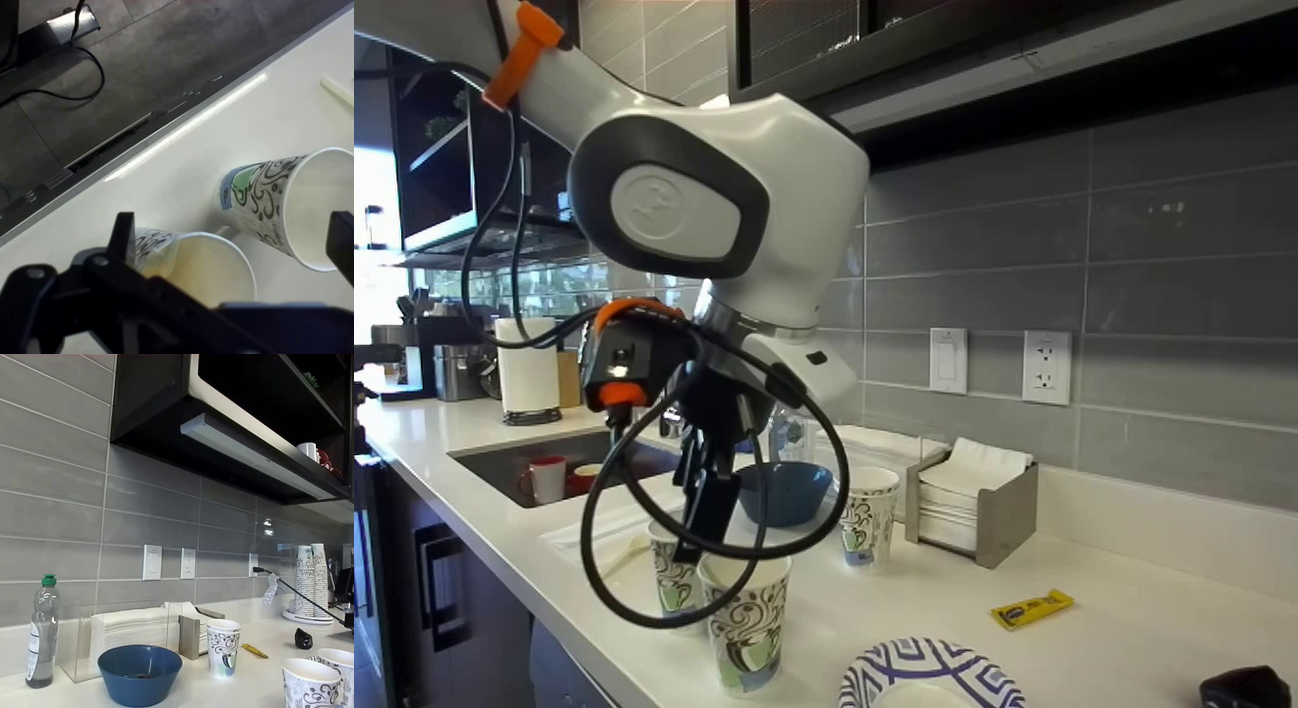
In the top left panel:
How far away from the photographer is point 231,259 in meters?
0.239

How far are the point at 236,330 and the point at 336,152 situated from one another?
21.0 cm

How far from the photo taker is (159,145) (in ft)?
1.054

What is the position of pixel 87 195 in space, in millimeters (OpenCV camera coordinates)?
(-75, 15, 297)

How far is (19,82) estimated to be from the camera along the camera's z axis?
101.5 cm

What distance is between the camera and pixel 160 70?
119.4cm

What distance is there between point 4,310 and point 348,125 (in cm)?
41.0

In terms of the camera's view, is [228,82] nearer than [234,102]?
No

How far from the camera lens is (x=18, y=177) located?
1024 millimetres

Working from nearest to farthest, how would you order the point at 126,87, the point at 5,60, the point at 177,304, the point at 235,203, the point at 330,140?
the point at 177,304 → the point at 235,203 → the point at 330,140 → the point at 5,60 → the point at 126,87

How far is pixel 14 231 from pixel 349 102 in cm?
36.5

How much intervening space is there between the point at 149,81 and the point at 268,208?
99.2 centimetres

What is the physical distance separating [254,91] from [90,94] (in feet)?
2.734

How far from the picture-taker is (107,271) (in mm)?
110

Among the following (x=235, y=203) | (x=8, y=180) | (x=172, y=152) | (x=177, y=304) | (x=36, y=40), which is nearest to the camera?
(x=177, y=304)

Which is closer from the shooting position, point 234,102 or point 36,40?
point 234,102

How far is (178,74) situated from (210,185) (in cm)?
94.4

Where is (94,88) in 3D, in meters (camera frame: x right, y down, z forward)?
(-0.256, -0.273, 1.105)

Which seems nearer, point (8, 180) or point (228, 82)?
point (228, 82)

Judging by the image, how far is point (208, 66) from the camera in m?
1.263

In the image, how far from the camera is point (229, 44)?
1300 millimetres

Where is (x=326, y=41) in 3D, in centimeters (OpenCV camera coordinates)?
(16.1, -14.7, 39.6)

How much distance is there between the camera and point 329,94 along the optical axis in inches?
15.72
